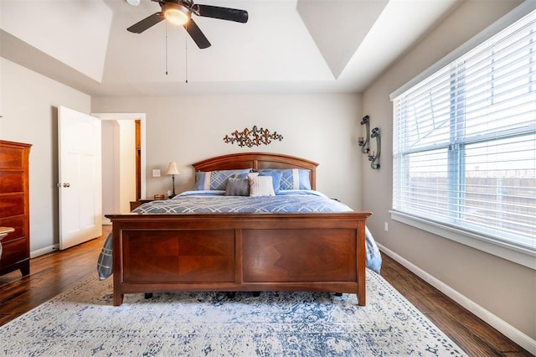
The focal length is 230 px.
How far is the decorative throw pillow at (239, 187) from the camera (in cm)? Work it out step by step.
Endpoints: (226, 187), (249, 187)
Physical size ~ 30.5 cm
Size in pixels = 249 - 226 = 23 px
Distance from the camera = focal length * physical size / size in pixels = 230 * 30.5 / 23 = 305.0 cm
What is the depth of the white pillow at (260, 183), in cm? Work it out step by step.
Endpoints: (249, 184), (273, 184)
Physical size ~ 30.6 cm
Size in pixels = 273 - 249 = 24 px
Distance from the camera = focal length * physical size / size in pixels = 230 * 30.6 / 24 = 293.2 cm
